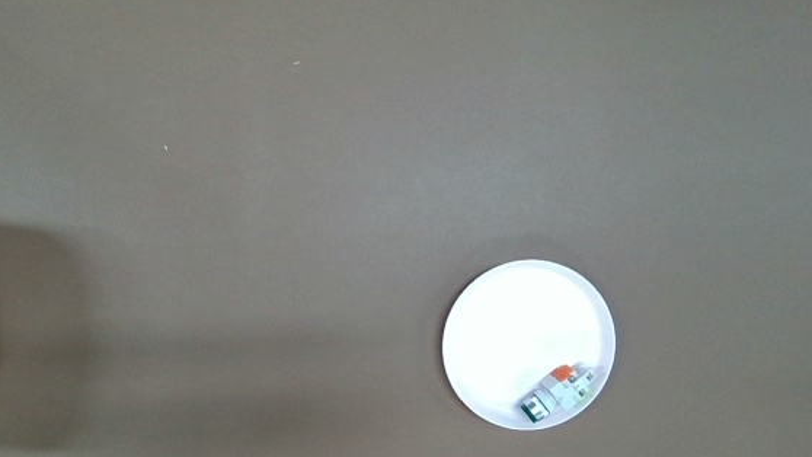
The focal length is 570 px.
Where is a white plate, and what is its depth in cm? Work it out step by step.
Location: (528, 318)
Opposite edges: (443, 344), (614, 344)
Span in the image = 614 - 443 = 171 px
Actual span ~ 18.5 cm
Depth = focal length * actual span / span in the image = 570 * 18.5 / 171 = 61.7 cm
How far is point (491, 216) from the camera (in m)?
0.606
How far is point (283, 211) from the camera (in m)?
0.611
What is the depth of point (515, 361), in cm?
61.7
